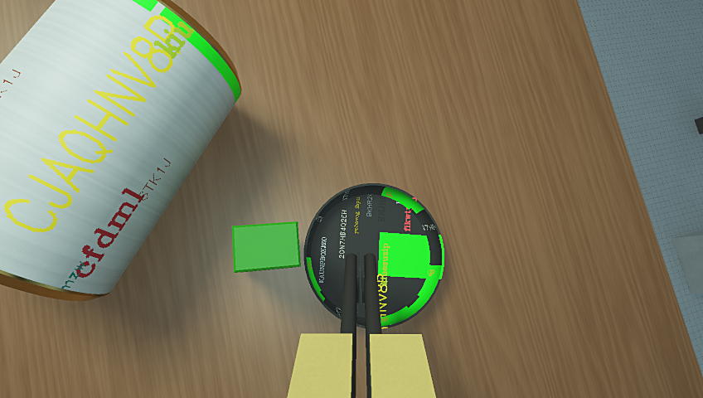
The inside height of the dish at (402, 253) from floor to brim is 0.009 m.
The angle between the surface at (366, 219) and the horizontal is 0°.
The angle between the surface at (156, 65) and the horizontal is 27°.
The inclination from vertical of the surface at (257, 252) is 90°.
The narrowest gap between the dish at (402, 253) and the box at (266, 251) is 0.005 m.
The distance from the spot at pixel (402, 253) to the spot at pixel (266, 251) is 0.090 m.
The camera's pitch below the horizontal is 75°.
